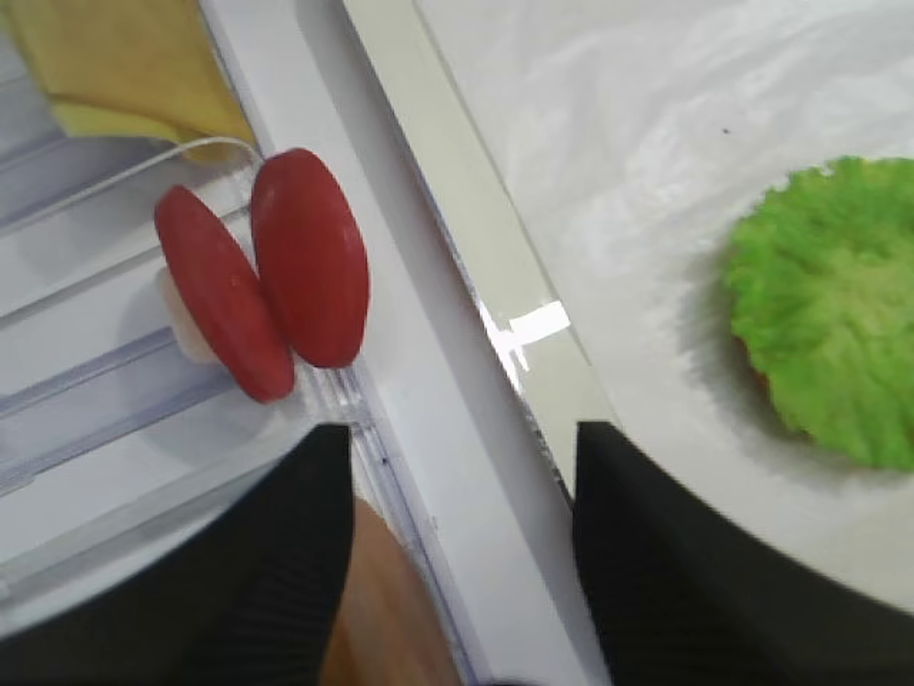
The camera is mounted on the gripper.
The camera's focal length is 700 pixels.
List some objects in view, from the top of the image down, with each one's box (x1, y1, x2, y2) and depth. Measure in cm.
yellow cloth: [0, 0, 254, 143]; 25.4 cm
red oval object: [251, 149, 370, 367]; 23.9 cm
green lettuce: [724, 157, 914, 470]; 26.5 cm
red oval object: [154, 186, 294, 403]; 23.4 cm

